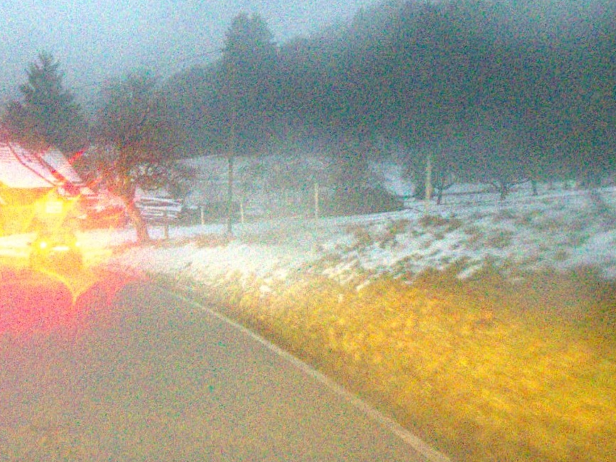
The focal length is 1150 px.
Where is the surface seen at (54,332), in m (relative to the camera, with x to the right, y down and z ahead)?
(-3.73, 1.43, 16.63)

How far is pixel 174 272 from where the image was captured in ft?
103

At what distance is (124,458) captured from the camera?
24.9ft

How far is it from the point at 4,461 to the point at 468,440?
3.21 metres

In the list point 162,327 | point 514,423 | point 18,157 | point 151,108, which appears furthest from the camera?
point 18,157

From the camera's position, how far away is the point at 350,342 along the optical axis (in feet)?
42.2

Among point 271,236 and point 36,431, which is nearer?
point 36,431

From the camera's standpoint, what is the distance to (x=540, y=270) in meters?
10.7

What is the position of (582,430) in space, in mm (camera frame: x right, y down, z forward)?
(1671, 1165, 7281)

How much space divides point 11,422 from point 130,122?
38659 mm

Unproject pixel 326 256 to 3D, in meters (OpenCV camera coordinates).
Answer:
(0.30, 0.41, 19.28)

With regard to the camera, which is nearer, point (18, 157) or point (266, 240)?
point (266, 240)

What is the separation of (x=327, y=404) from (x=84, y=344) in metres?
5.90

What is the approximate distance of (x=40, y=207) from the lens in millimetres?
58506

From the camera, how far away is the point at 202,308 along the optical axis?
2175 centimetres

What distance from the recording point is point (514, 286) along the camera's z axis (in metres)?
10.7

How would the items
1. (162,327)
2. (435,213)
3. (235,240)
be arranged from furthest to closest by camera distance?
(235,240) > (435,213) > (162,327)

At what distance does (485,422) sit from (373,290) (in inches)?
237

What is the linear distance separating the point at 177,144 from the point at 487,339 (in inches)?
1503

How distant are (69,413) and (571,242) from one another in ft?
17.8

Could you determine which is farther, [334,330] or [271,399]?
[334,330]

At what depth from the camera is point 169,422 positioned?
8.81 m

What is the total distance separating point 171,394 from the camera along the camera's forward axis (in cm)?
1035
